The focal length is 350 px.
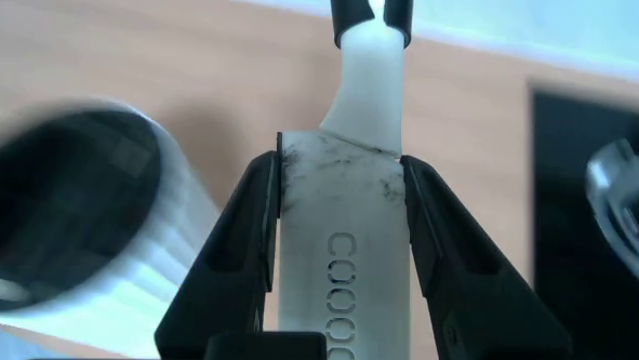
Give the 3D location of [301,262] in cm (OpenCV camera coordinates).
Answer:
(-0.6, 2.8, 12.1)

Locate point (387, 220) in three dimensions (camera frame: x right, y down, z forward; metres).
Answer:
(0.024, 0.014, 0.125)

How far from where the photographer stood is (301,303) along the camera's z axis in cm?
11.9

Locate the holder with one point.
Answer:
(67,230)

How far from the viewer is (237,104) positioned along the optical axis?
54.9cm

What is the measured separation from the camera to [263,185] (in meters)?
0.114

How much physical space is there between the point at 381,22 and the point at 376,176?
0.064m

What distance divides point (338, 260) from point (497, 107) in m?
0.528

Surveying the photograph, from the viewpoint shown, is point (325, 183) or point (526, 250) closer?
point (325, 183)

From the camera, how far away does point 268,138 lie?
517mm

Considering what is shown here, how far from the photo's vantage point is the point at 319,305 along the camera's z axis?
0.119 meters

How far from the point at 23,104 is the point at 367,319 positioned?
0.666m

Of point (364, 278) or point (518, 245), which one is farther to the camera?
point (518, 245)

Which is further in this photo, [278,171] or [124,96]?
[124,96]

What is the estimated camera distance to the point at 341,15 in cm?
14.6

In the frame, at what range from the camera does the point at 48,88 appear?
56.3 cm

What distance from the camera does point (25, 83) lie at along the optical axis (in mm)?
568

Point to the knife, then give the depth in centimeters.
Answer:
(342, 230), 12.3 centimeters

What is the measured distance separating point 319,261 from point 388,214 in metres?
0.029
